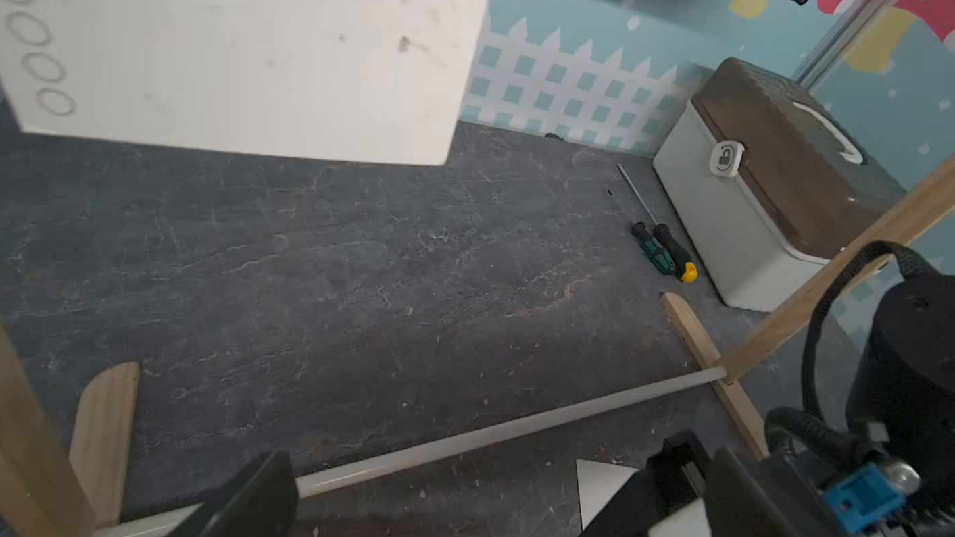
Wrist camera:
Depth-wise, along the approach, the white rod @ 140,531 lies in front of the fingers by 10.3 centimeters.
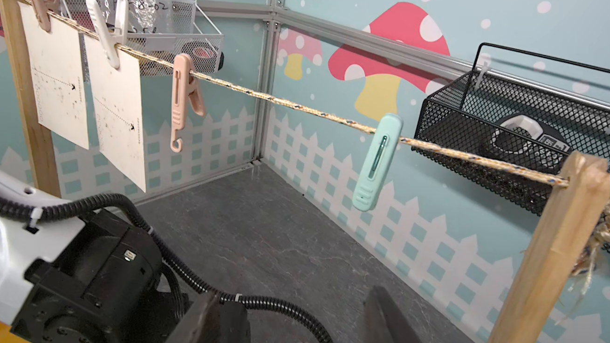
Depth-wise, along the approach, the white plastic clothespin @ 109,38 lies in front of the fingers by 22.8 centimeters.
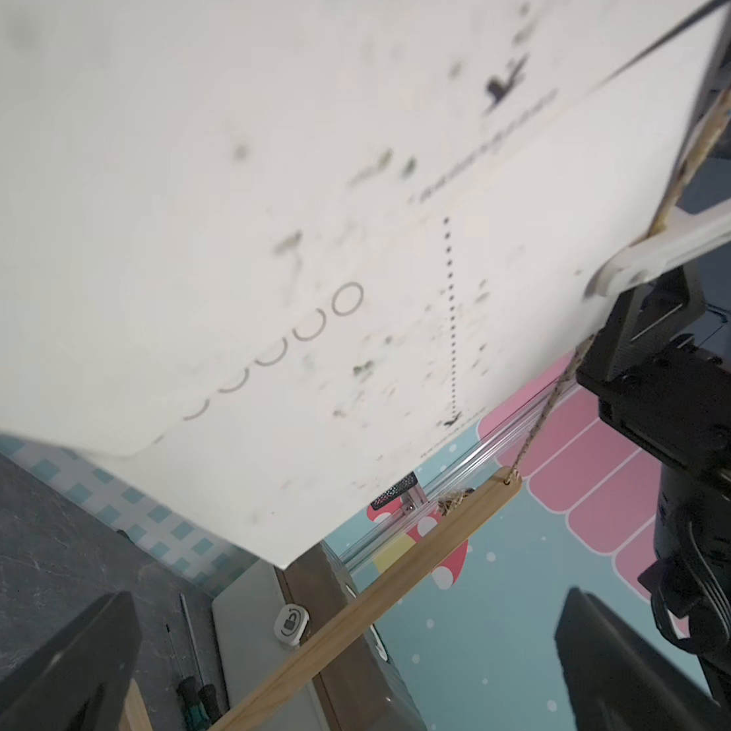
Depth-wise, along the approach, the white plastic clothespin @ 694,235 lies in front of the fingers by 6.7 centimeters.
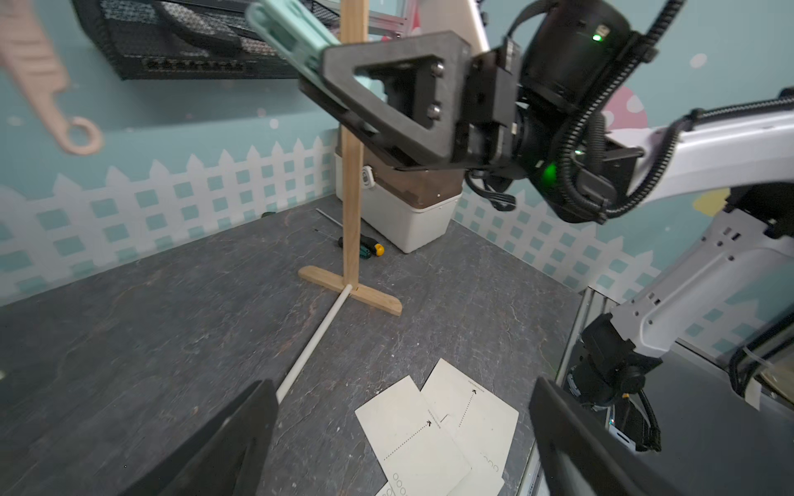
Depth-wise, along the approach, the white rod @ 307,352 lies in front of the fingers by 24.8 centimeters.
